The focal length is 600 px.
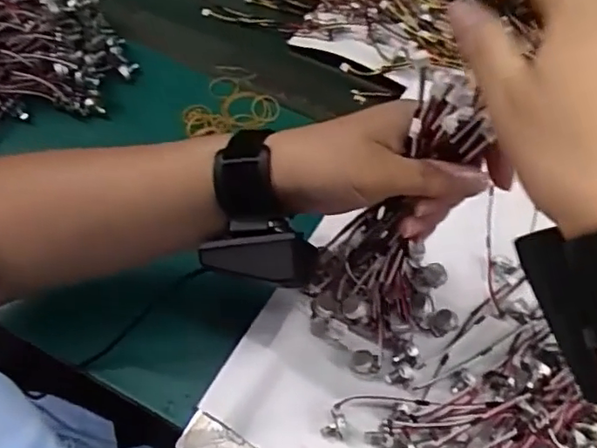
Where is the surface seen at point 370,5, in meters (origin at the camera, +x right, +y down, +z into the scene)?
(0.073, -0.222, 0.610)

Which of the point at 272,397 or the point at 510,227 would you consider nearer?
the point at 272,397

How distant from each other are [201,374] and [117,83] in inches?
11.99

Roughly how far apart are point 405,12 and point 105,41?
0.30 m

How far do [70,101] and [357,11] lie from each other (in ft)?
0.97

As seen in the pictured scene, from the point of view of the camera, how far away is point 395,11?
0.60 metres

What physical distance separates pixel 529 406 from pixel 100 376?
31.2 centimetres

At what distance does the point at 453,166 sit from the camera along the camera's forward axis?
0.32 metres

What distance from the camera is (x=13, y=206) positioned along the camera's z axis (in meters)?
0.38

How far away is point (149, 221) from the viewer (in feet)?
1.25

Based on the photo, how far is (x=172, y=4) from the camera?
0.66 m

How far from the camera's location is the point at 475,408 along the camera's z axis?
0.43m

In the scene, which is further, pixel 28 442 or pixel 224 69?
pixel 224 69

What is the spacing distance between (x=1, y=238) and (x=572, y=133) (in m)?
0.34

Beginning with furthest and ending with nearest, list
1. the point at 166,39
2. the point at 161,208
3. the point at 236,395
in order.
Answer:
the point at 166,39 → the point at 236,395 → the point at 161,208

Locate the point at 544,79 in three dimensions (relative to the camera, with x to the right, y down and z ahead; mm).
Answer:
(85, -50, 209)

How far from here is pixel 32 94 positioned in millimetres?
556

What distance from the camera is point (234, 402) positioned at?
1.396ft

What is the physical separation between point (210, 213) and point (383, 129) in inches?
4.63

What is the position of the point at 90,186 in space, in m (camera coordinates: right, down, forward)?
(-0.132, -0.023, 0.380)

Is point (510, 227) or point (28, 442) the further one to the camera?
point (510, 227)

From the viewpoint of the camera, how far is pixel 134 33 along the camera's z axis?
0.63 metres

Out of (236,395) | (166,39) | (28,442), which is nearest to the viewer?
(28,442)
